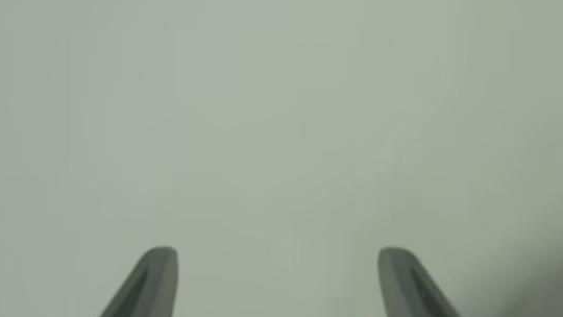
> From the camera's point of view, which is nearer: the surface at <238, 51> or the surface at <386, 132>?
The surface at <238, 51>.
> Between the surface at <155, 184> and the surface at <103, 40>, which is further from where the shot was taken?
The surface at <155, 184>.
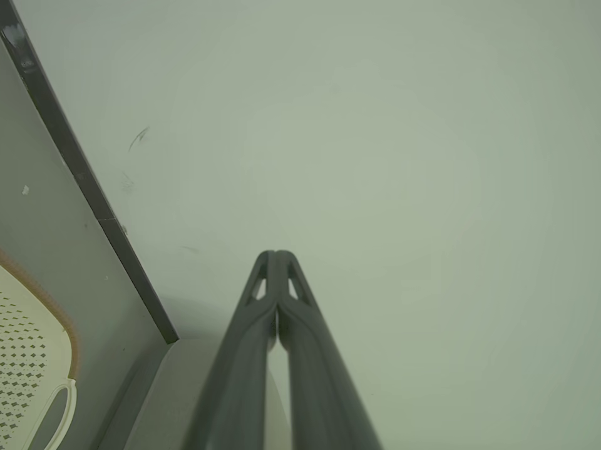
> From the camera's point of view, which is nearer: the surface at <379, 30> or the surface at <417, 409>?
The surface at <379, 30>.
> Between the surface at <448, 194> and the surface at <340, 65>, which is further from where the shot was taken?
The surface at <448, 194>.
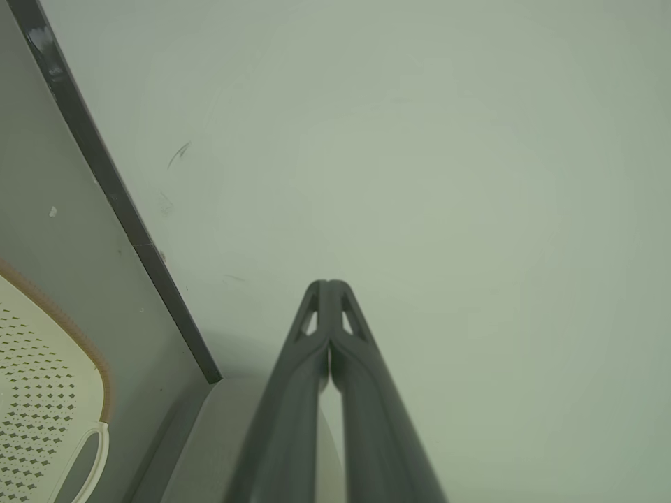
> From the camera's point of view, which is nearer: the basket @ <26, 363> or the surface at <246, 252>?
The basket @ <26, 363>.
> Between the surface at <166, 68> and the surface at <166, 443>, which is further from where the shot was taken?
The surface at <166, 443>.
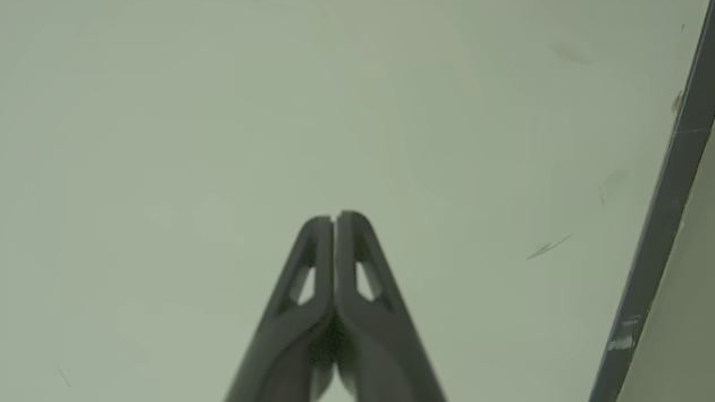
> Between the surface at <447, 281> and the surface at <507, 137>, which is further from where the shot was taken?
The surface at <447, 281>.
